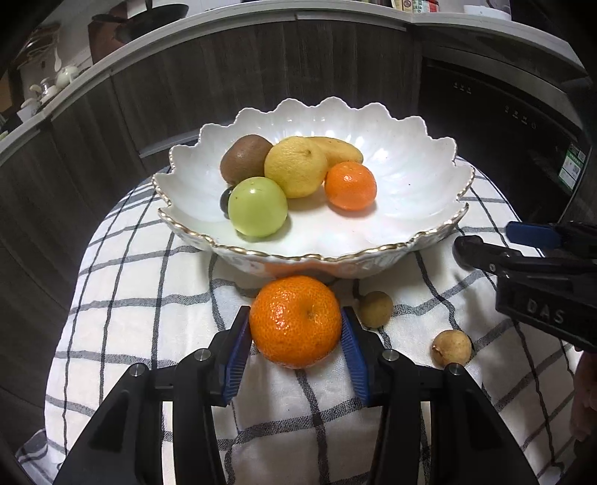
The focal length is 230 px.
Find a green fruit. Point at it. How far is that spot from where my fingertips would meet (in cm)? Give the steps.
Where the fingertips would meet: at (295, 313), depth ≈ 13.1 cm
Green fruit: at (258, 207), depth ≈ 16.5 cm
Forward = object depth − fingertip depth = 16.5 − 13.1 = 3.4 cm
Right of the fingertips ≈ -2.7 cm
Down from the fingertips ≈ -6.9 cm
Distance = √(forward² + right² + down²) = √(3.4² + (-2.7)² + (-6.9)²) = 8.2 cm
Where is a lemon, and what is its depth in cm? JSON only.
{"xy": [297, 166], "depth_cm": 17.2}
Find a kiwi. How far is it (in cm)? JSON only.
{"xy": [244, 159], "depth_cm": 20.3}
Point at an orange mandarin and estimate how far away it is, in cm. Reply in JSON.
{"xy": [296, 321], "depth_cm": 9.6}
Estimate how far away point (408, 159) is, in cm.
22.3
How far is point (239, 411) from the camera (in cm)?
10.9
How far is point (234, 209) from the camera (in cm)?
16.7
